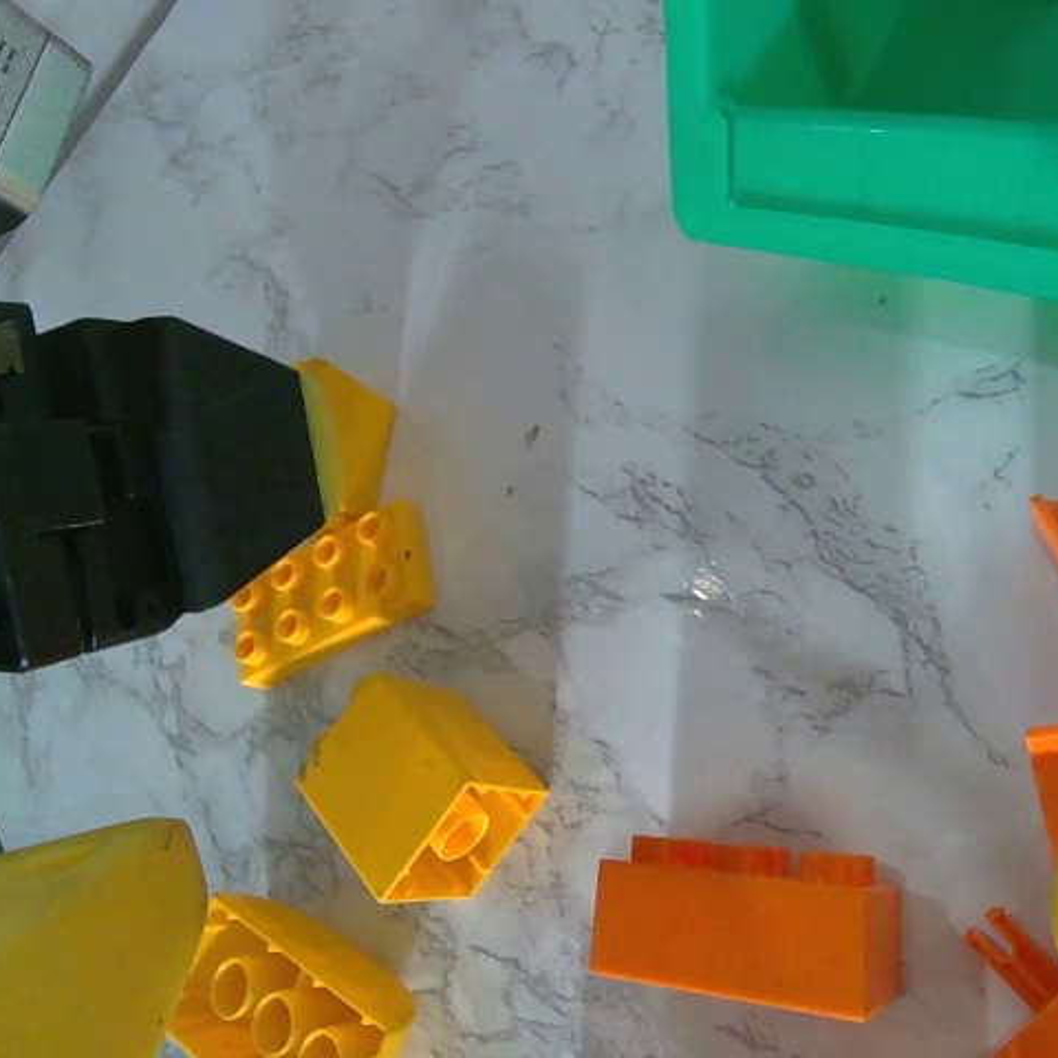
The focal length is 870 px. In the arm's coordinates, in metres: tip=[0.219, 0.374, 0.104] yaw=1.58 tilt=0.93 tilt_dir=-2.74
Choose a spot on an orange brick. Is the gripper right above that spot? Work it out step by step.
Orange brick: at (746, 929)
Going straight down, the gripper lands at: (790, 883)
Gap right in the picture ≈ -0.007 m
Gap up in the picture ≈ -0.007 m
Picture right, in the arm's axes = (cos(yaw), sin(yaw)) = (cos(1.58), sin(1.58)) = (-0.009, 1.000)
Picture up, in the arm's axes = (-sin(yaw), cos(yaw)) = (-1.000, -0.009)
Move = gap right × picture right + gap up × picture up = -0.007 × (-0.009, 1.000) + (-0.007) × (-1.000, -0.009) = (0.007, -0.007) m
New position = tip + move = (0.219, 0.374) + (0.007, -0.007) = (0.226, 0.367) m
Distance to move = √(0.007² + (-0.007)²) = 0.010 m
Lined up (within 0.02 m)? 0.010 < 0.02, so yes
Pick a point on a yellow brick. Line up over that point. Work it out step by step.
Yellow brick: at (422, 781)
Going straight down, the gripper lands at: (790, 883)
Gap right in the picture ≈ -0.077 m
Gap up in the picture ≈ 0.020 m
Picture right, in the arm's axes = (cos(yaw), sin(yaw)) = (cos(1.58), sin(1.58)) = (-0.009, 1.000)
Picture up, in the arm's axes = (-sin(yaw), cos(yaw)) = (-1.000, -0.009)
Move = gap right × picture right + gap up × picture up = -0.077 × (-0.009, 1.000) + 0.020 × (-1.000, -0.009) = (-0.019, -0.077) m
New position = tip + move = (0.219, 0.374) + (-0.019, -0.077) = (0.200, 0.297) m
Distance to move = √((-0.019)² + (-0.077)²) = 0.079 m
Lined up already (within 0.02 m)? 0.079 ≥ 0.02, so no
